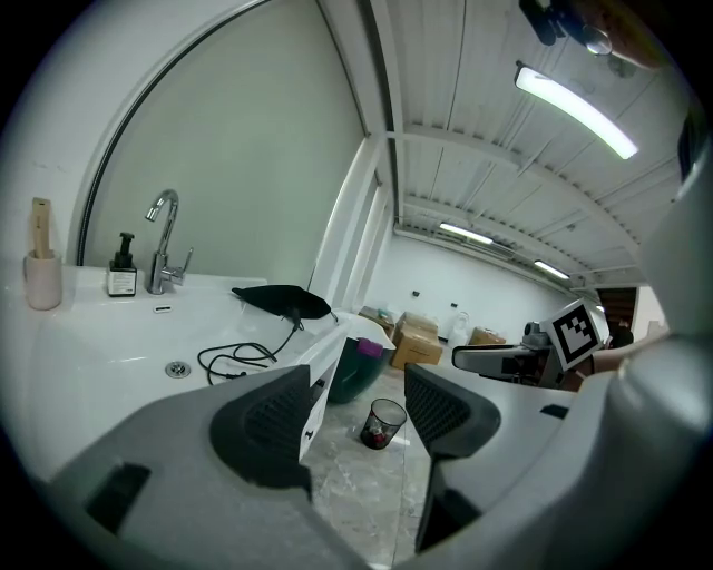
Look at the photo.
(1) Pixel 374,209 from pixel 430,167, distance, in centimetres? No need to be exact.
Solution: 111 centimetres
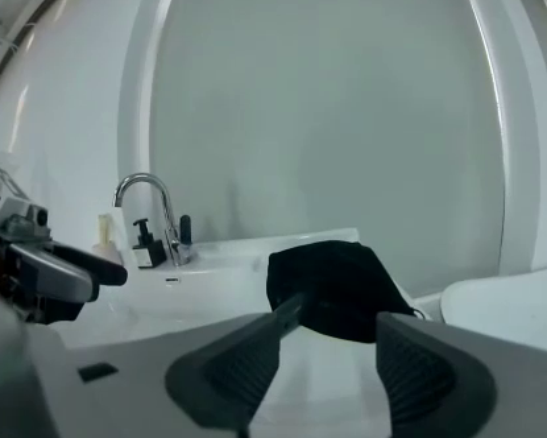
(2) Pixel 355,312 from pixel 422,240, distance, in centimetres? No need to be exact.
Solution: 64 centimetres
